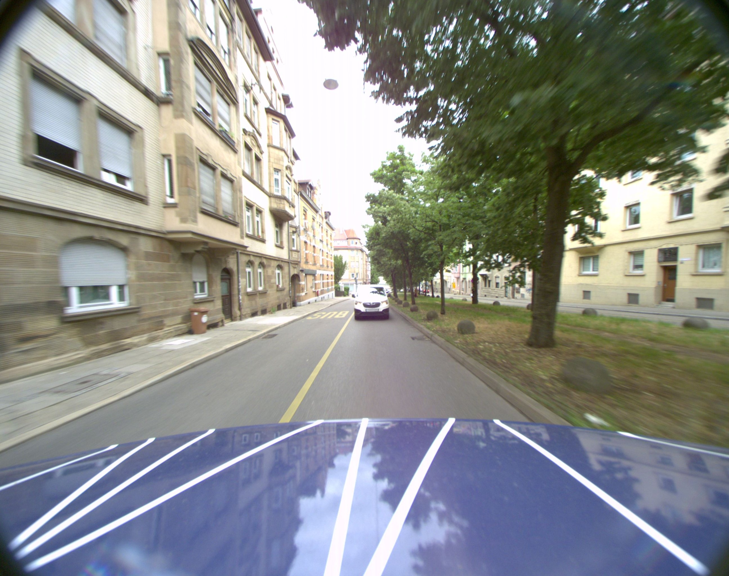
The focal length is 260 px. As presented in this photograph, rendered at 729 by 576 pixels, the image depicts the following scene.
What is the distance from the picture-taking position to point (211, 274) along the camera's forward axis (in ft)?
34.4

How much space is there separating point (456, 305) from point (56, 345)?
21.1 metres

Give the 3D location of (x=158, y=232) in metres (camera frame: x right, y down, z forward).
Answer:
(-6.34, -1.79, 7.82)

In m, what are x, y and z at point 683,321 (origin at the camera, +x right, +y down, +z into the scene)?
(15.31, 1.49, 12.33)

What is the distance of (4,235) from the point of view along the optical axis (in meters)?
4.52

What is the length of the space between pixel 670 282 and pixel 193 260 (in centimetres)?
2652

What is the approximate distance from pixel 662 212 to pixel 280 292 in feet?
83.7

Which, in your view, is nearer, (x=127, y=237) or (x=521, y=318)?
(x=127, y=237)

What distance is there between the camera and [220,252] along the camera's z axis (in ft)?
34.6

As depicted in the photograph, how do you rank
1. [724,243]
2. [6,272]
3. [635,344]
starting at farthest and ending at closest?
[724,243]
[635,344]
[6,272]

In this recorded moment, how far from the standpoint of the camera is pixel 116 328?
6.50 metres

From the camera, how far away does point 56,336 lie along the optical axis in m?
5.25

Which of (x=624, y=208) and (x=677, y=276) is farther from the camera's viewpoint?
(x=624, y=208)

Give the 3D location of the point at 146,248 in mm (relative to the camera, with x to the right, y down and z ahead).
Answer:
(-6331, -1230, 7402)

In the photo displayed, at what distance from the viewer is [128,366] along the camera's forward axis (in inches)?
231

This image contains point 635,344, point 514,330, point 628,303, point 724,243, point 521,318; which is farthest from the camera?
point 628,303

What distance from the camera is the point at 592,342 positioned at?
6.65 m

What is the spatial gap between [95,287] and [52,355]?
5.66ft

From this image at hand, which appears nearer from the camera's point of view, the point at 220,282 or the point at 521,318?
the point at 220,282

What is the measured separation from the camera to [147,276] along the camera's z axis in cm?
744

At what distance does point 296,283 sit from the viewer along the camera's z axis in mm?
24147

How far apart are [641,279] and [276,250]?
25.1 m

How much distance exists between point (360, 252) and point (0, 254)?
72.7m
